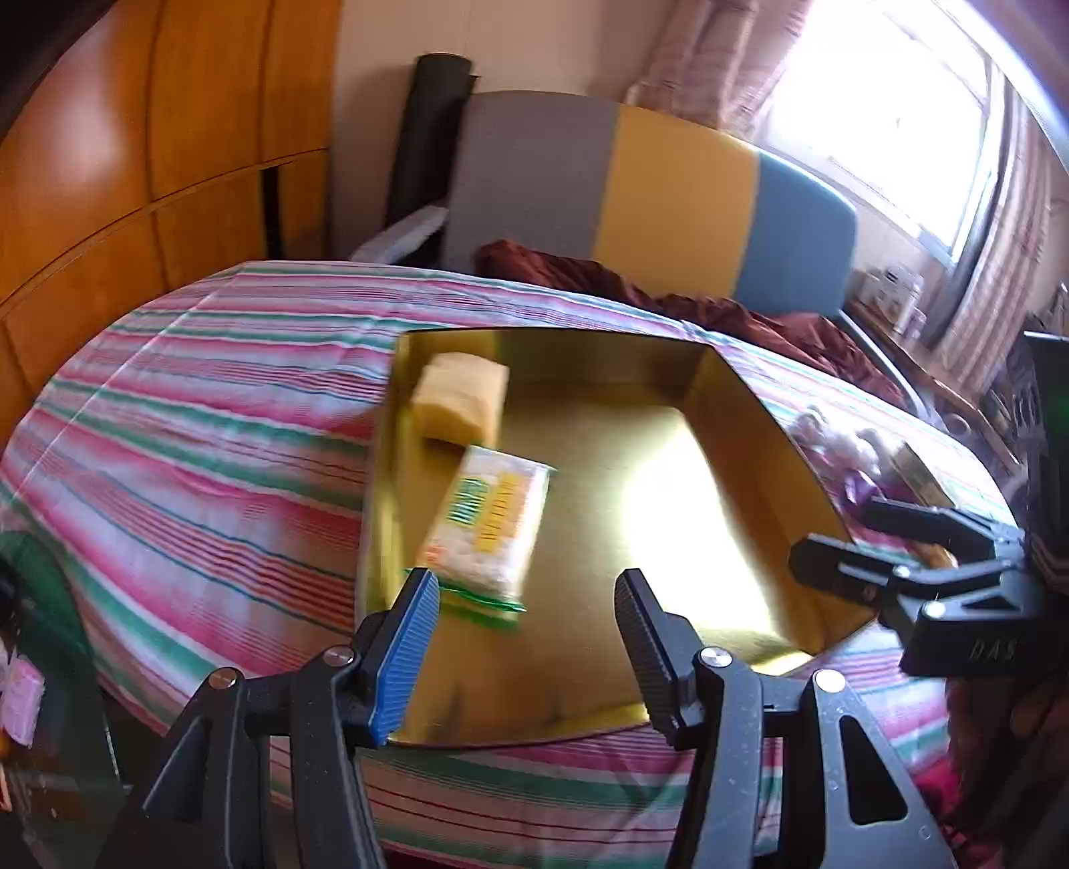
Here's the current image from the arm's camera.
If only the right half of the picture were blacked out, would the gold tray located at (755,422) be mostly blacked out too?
yes
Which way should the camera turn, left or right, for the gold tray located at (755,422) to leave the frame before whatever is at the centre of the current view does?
left
